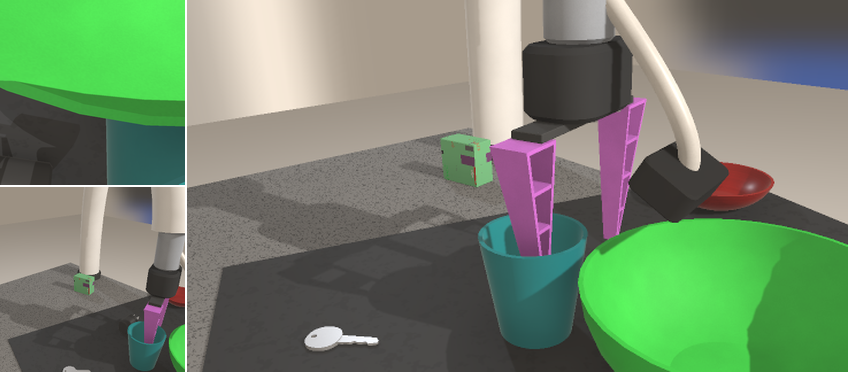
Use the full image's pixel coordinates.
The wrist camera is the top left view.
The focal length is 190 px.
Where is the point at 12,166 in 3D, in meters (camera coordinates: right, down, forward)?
(-0.060, 0.056, 0.141)

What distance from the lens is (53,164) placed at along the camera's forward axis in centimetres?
16.5

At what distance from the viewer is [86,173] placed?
17.6cm

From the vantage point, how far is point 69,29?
6.0 centimetres

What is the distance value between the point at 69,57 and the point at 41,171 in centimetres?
12.2

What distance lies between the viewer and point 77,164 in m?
0.168

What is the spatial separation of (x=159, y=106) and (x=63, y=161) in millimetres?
134

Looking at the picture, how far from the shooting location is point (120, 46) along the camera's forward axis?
6.4 centimetres

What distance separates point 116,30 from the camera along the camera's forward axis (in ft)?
0.221

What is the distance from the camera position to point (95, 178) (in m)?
0.181

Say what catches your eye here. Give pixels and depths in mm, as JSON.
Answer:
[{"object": "cup", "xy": [160, 158], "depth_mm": 59}, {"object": "charger", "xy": [10, 178], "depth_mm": 134}]

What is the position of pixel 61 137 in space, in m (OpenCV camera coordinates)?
(-0.025, 0.035, 0.148)

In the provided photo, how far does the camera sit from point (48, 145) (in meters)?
0.151
